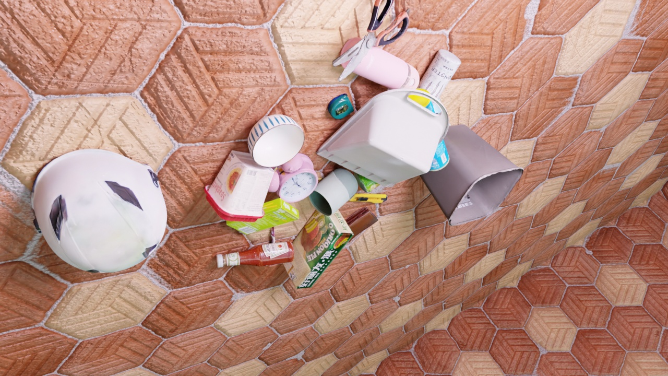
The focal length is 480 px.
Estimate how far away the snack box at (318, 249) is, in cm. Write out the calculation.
Opposite edges: (341, 214), (289, 277)
True size across the line of sight ≈ 23.0 cm
Apparent size = √((341 − 289)² + (277 − 214)²) = 82 px
Distance from the camera = focal length × true size / apparent size = 480 × 23.0 / 82 = 134.6 cm
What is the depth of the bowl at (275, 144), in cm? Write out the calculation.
Opposite edges: (247, 140), (304, 140)
True size across the line of sight ≈ 11.6 cm
Apparent size = 304 − 247 = 57 px
Distance from the camera = focal length × true size / apparent size = 480 × 11.6 / 57 = 97.7 cm
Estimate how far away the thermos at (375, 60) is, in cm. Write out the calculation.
Opposite edges: (341, 48), (418, 85)
True size across the line of sight ≈ 17.7 cm
Apparent size = √((418 − 341)² + (85 − 48)²) = 85 px
Distance from the camera = focal length × true size / apparent size = 480 × 17.7 / 85 = 100.0 cm
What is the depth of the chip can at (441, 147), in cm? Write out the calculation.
Opposite edges: (419, 88), (443, 168)
True size across the line of sight ≈ 19.6 cm
Apparent size = √((443 − 419)² + (168 − 88)²) = 84 px
Distance from the camera = focal length × true size / apparent size = 480 × 19.6 / 84 = 112.0 cm
